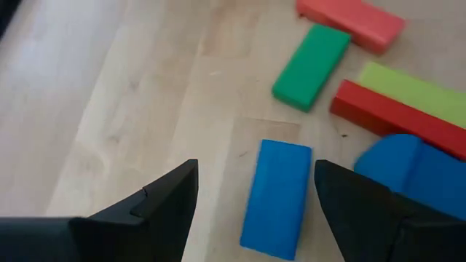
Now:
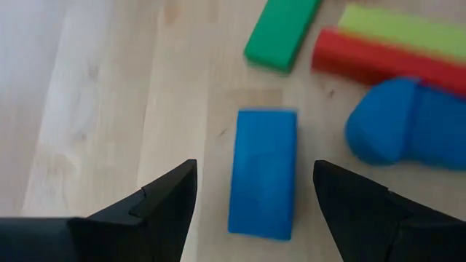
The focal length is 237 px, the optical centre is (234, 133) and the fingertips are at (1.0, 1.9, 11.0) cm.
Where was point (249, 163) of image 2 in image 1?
[266, 188]
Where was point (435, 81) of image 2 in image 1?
[437, 142]
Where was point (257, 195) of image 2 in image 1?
[270, 217]
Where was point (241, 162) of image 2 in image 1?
[258, 187]
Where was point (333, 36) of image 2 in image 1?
[352, 87]
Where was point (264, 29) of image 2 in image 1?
[292, 71]
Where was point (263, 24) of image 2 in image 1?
[292, 68]
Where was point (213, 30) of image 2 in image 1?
[246, 65]
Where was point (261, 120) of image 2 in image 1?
[281, 151]
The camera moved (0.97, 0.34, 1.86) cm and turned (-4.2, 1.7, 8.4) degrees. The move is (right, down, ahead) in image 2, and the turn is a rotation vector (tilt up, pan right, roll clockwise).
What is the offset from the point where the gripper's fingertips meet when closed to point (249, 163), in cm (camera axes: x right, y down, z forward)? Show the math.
Same point in image 1: (266, 188)
Lens distortion: small
Without the rotation = (266, 188) rotated by (4.2, -1.7, -8.4) degrees = (265, 165)
Disparity in x = 265 - 249 = 16 px
Pixels from centre = 265 - 234 = 31 px
Depth = (focal length * move right - pixels from centre * move ahead) / disparity = (237 * 0.97 - 31 * 1.86) / 16 = (229.89 - 57.66) / 16 = 172.23 / 16 = 10.8 cm
Right of the camera = (x - centre x) * depth / focal length = (249 - 234) * 10.8 / 237 = 0.7 cm
Down from the camera = (y - centre y) * depth / focal length = (163 - 133) * 10.8 / 237 = 1.4 cm
From the fingertips = (right, down, depth) - fingertips = (0.7, 1.4, 10.8) - (1.0, 1.9, 11.0) = (-0.3, -0.5, -0.2) cm
Between the fingers? yes
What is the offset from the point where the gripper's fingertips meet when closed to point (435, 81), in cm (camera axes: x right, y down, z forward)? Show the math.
Same point in image 1: (437, 142)
Lens distortion: small
Without the rotation = (437, 142) rotated by (4.2, -1.7, -8.4) degrees = (424, 96)
Disparity in y = 96 - 81 = 15 px
Pixels from centre = 96 - 133 = -37 px
Depth = (focal length * move down - pixels from centre * move ahead) / disparity = (237 * 0.34 - (-37) * 1.86) / 15 = (80.58 - (-68.82)) / 15 = 149.4 / 15 = 10.0 cm
Right of the camera = (x - centre x) * depth / focal length = (435 - 234) * 10.0 / 237 = 8.5 cm
Down from the camera = (y - centre y) * depth / focal length = (81 - 133) * 10.0 / 237 = -2.2 cm
From the fingertips = (right, down, depth) - fingertips = (8.5, -2.2, 10.0) - (1.0, 1.9, 11.0) = (7.5, -4.1, -1.0) cm
Between the fingers? no
